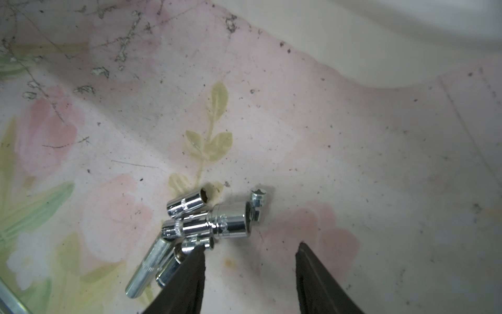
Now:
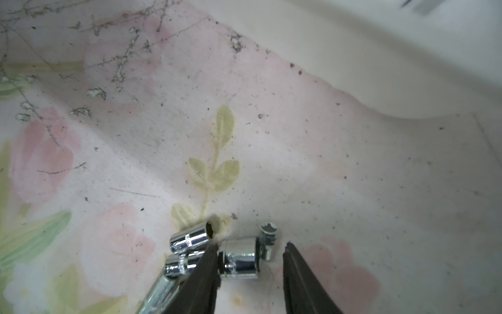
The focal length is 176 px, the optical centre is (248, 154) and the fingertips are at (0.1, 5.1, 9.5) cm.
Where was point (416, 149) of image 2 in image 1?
[393, 118]
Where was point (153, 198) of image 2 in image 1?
[152, 169]
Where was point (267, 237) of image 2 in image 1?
[256, 199]
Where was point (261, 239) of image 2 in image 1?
[252, 203]
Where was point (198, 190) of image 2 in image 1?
[194, 160]
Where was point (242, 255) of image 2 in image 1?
[233, 216]
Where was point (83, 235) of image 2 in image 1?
[85, 205]
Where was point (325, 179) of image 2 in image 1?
[311, 148]
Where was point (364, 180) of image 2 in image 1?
[346, 149]
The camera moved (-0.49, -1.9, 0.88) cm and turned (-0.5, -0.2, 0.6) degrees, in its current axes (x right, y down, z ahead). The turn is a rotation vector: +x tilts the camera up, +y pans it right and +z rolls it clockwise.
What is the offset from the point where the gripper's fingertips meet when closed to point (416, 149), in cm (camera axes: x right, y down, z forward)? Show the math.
Same point in image 1: (393, 118)
Lens distortion: small
Corrected for the turn = (393, 118) rotated by (0.5, 0.2, -0.6) degrees = (394, 115)
Parallax in y = 115 - 149 = -34 px
Pixels from centre = 115 - 154 = -39 px
Depth = (focal length * move down - pixels from centre * move ahead) / parallax = (176 * (-1.9) - (-39) * 0.88) / (-34) = (-334.4 - (-34.32)) / (-34) = -300.08 / (-34) = 8.8 cm
Right of the camera = (x - centre x) * depth / focal length = (416 - 248) * 8.8 / 176 = 8.4 cm
Down from the camera = (y - centre y) * depth / focal length = (149 - 154) * 8.8 / 176 = -0.2 cm
From the fingertips = (right, down, depth) - fingertips = (8.4, -0.2, 8.8) - (0.1, 5.1, 9.5) = (8.3, -5.3, -0.7) cm
If I closed now, would that point be between the fingertips? no
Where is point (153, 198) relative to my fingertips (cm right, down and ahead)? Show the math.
Same point in image 1: (152, 169)
Lens distortion: small
Corrected for the turn = (152, 169) rotated by (0.5, 0.2, -0.6) degrees = (153, 168)
Parallax in y = 168 - 198 = -30 px
Pixels from centre = 168 - 154 = 14 px
Depth = (focal length * move down - pixels from centre * move ahead) / parallax = (176 * (-1.9) - 14 * 0.88) / (-30) = (-334.4 - 12.32) / (-30) = -346.72 / (-30) = 11.6 cm
Right of the camera: about -6.3 cm
Down from the camera: about 2.7 cm
From the fingertips = (right, down, depth) - fingertips = (-6.3, 2.7, 11.6) - (0.1, 5.1, 9.5) = (-6.4, -2.4, 2.1) cm
If I closed now, would that point be between the fingertips? no
